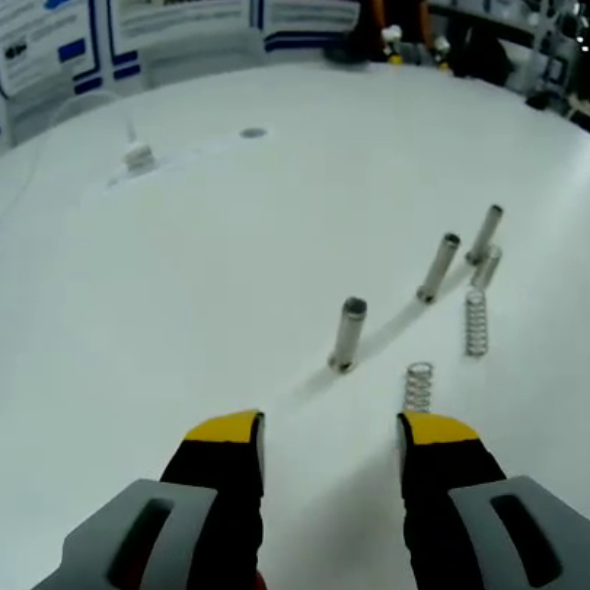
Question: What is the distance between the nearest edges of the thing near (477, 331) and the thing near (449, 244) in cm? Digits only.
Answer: 2.8

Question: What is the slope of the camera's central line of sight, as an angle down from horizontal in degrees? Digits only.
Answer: 51

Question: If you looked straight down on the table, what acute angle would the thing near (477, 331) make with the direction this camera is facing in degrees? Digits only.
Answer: 19

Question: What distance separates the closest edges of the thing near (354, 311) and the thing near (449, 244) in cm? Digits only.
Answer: 7.4

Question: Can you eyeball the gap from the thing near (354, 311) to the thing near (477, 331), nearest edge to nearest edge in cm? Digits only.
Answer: 8.1

